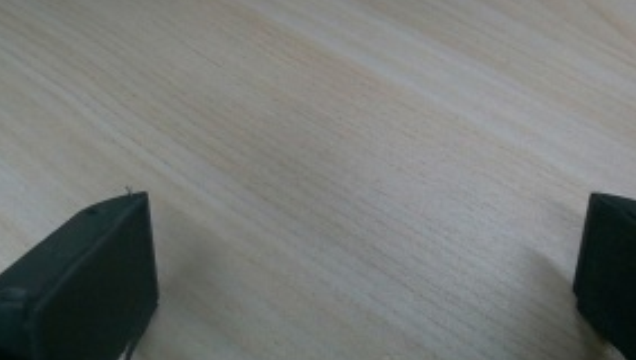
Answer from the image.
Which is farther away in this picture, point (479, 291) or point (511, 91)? point (511, 91)
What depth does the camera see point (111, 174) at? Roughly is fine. 114 millimeters
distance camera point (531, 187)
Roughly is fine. 111 millimeters
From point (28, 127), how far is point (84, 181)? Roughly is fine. 23 millimeters
